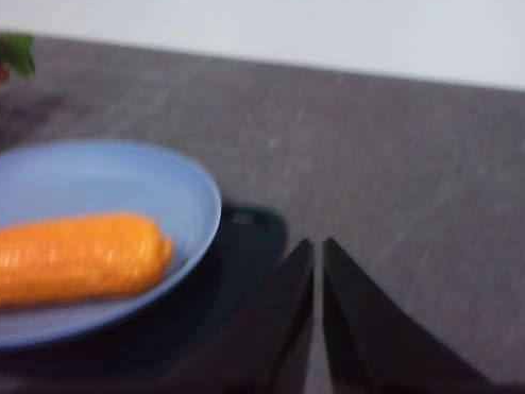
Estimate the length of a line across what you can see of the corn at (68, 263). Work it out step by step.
Physical span ≈ 4.6 cm
Opposite edges: (64, 218), (72, 300)
Span in the image = √((72 - 64)² + (300 - 218)²) = 82 px
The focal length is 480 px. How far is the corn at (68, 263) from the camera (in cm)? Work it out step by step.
Distance = focal length · physical span / span in the image = 480 · 4.6 / 82 = 26.9 cm
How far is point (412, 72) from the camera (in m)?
0.738
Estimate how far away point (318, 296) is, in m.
0.299
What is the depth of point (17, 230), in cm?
26.6
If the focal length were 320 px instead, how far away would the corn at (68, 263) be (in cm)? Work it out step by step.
Distance = focal length · physical span / span in the image = 320 · 4.6 / 82 = 18.0 cm
